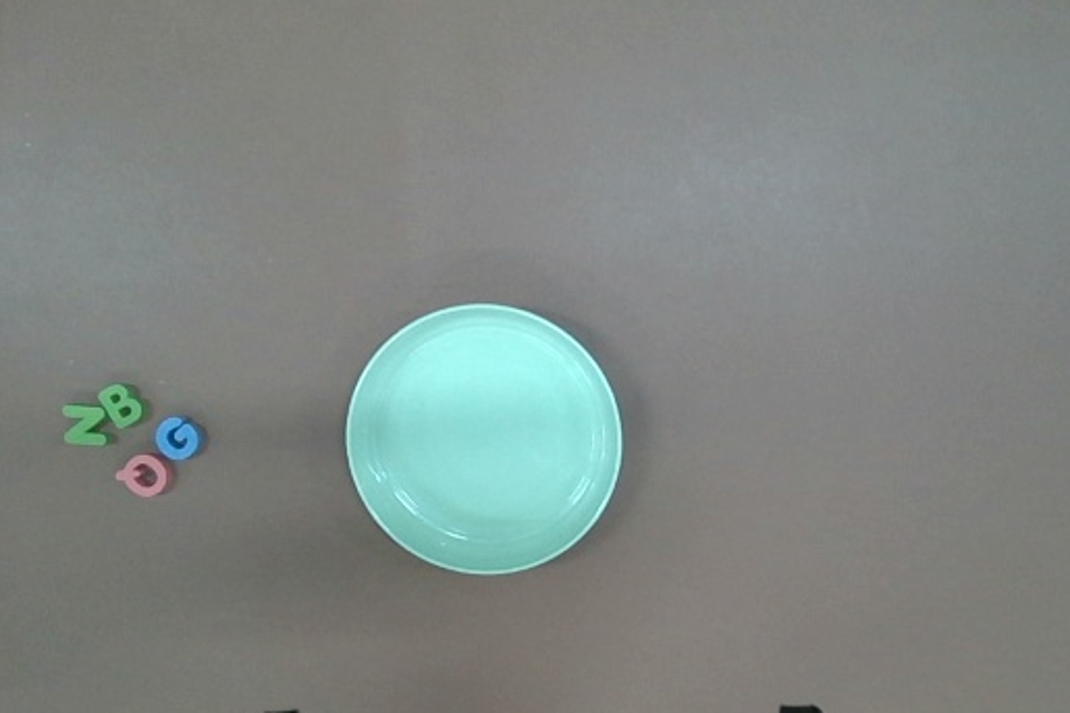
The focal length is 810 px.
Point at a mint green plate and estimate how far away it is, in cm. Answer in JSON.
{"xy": [480, 427], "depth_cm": 59.9}
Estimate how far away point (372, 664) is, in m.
0.635
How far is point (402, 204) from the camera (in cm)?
57.5
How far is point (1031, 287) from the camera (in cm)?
58.0
